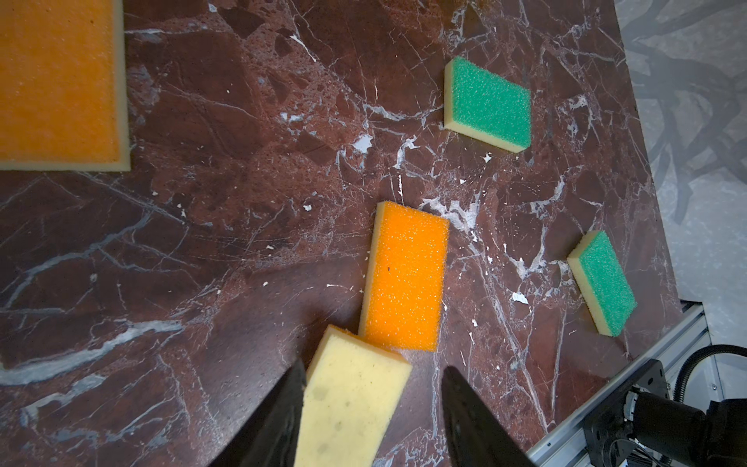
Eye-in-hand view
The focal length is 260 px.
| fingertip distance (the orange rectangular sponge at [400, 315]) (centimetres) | 13 |
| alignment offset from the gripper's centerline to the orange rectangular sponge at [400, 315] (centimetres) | right: 2 and down: 7 |
